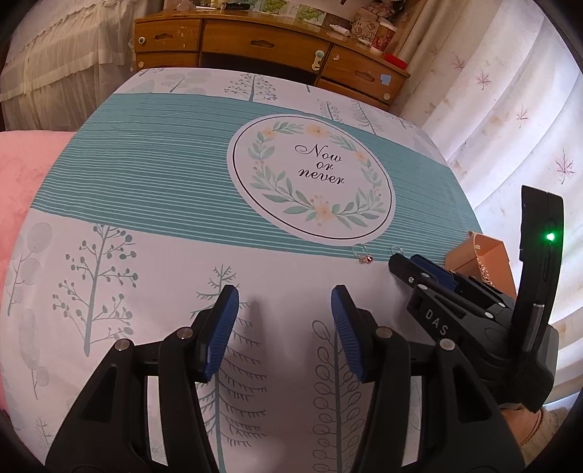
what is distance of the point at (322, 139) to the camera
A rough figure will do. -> The point at (322, 139) has a depth from the camera of 27 centimeters.
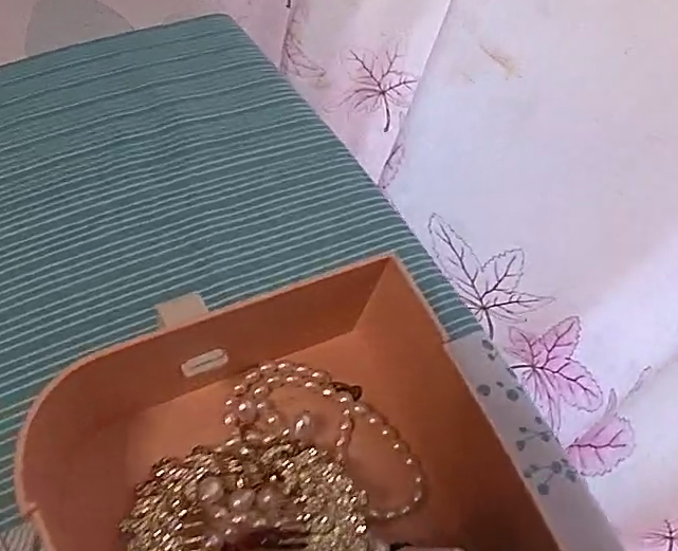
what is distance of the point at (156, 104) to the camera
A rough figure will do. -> The point at (156, 104) has a depth from the camera of 29 centimeters.
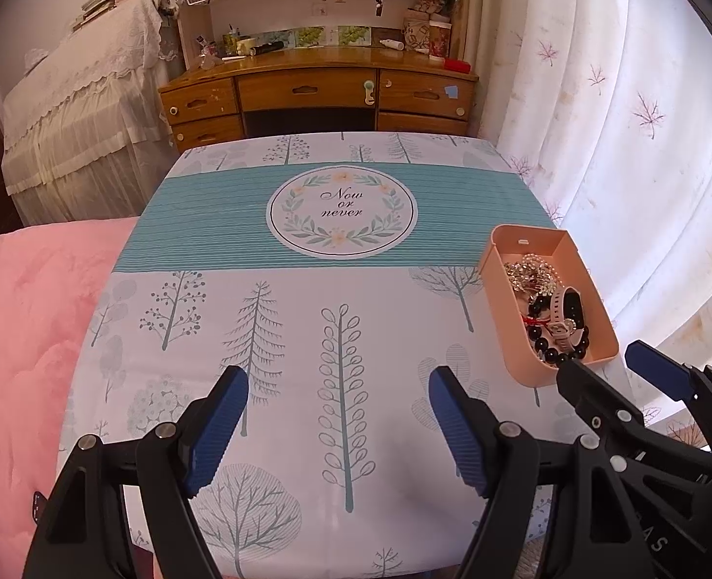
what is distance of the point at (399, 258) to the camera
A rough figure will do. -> The point at (399, 258) has a depth from the camera of 33 centimeters.
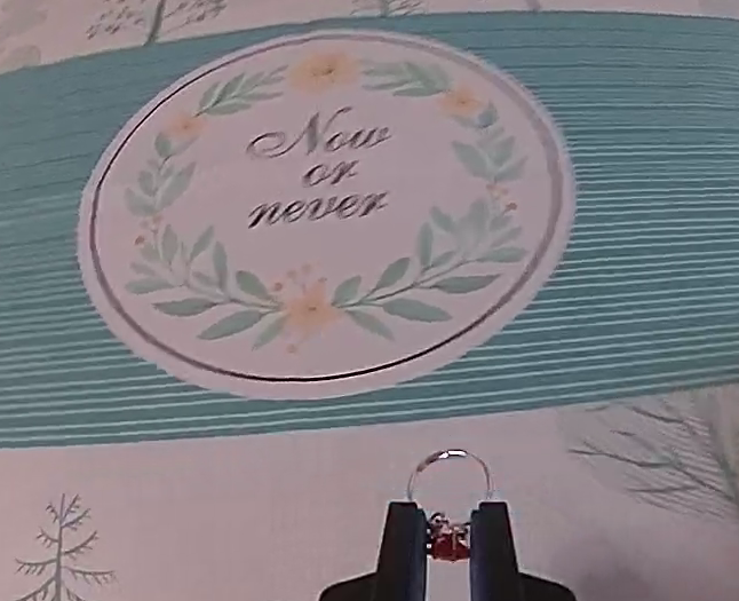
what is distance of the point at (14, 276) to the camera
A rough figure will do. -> The point at (14, 276) has a depth from the camera of 26 centimeters.
